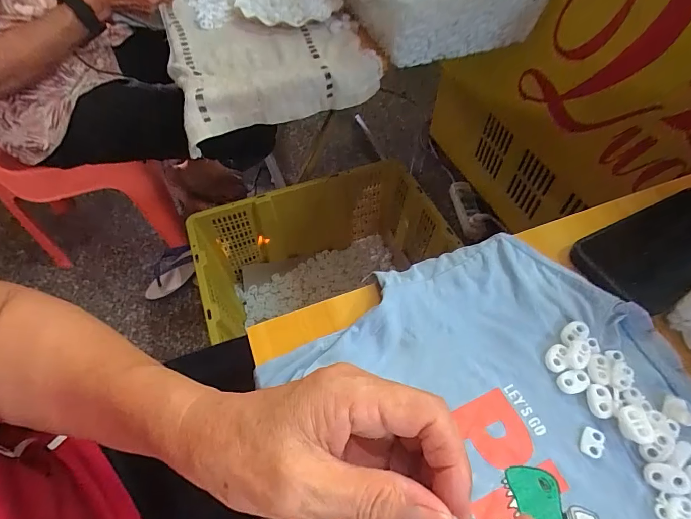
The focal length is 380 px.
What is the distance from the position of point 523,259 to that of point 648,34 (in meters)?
0.422

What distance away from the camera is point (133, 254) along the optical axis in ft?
3.258

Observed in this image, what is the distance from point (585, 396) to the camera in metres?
0.262

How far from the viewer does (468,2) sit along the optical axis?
540mm

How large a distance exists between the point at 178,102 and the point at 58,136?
209 mm

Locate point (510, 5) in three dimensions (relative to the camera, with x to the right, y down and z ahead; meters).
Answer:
(0.247, -0.380, 0.563)

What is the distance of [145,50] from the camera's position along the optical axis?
0.906 m

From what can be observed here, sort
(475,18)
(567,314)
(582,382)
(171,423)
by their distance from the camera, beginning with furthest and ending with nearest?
(475,18)
(567,314)
(582,382)
(171,423)

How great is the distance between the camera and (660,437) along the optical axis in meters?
0.242

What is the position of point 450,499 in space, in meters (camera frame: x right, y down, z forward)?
(0.042, 0.095, 0.150)

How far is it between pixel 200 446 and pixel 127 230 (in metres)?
1.036

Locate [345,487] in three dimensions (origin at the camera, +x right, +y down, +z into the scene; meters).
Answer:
(0.000, 0.091, 0.150)

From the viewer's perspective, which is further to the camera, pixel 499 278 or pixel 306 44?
pixel 306 44

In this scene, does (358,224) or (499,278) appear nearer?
(499,278)

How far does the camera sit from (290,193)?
2.543ft

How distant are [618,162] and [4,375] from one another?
30.14 inches

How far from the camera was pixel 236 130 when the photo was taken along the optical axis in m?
0.594

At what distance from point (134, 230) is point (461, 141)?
94.6cm

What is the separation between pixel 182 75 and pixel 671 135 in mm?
702

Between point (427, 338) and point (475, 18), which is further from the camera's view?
point (475, 18)

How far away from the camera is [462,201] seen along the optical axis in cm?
106.9

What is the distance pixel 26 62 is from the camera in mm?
587

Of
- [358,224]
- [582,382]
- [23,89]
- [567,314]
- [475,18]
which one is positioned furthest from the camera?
[358,224]
